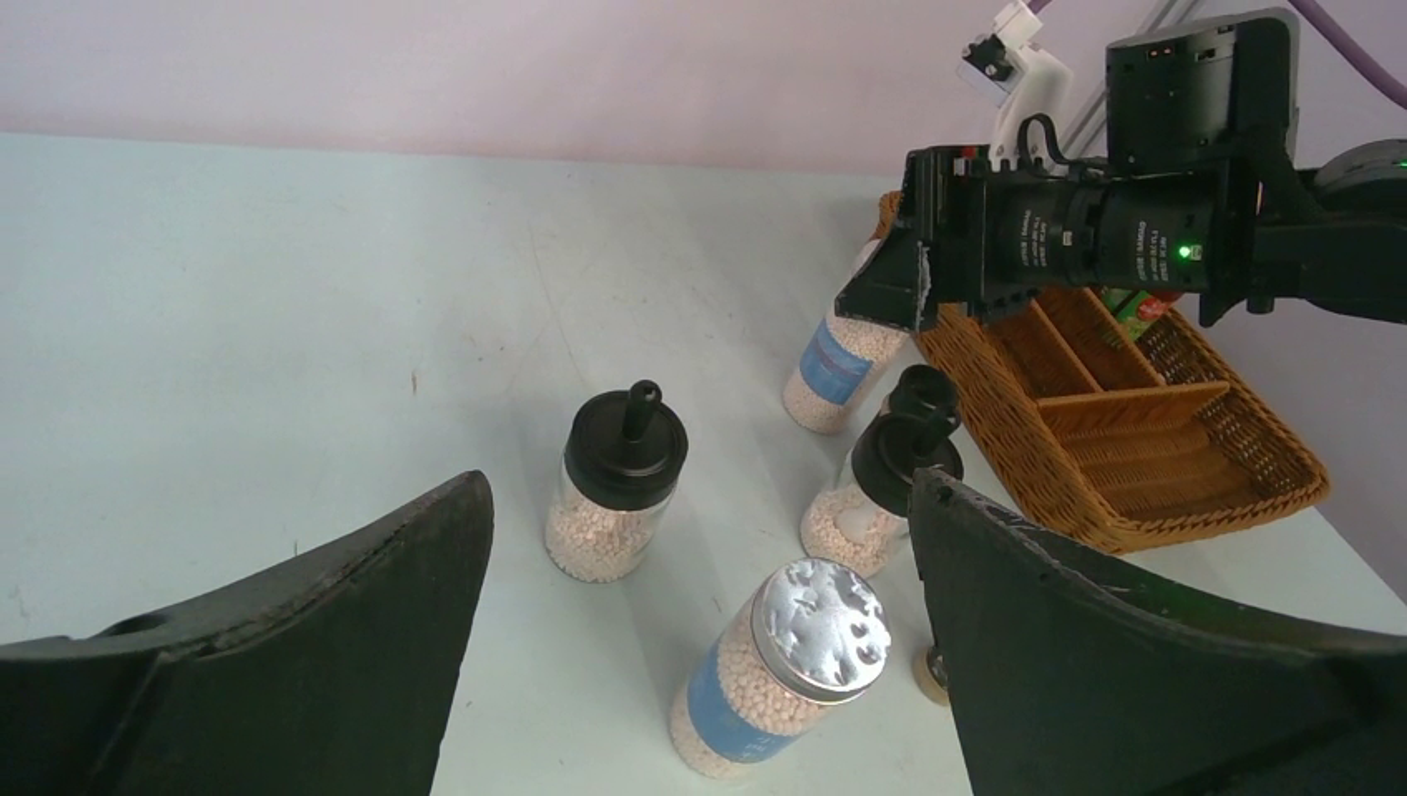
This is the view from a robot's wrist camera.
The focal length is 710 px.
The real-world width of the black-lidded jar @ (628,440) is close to 6 cm.
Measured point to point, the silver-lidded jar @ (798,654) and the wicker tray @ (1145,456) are 52 cm apart.
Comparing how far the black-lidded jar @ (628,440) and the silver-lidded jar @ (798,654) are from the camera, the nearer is the silver-lidded jar.
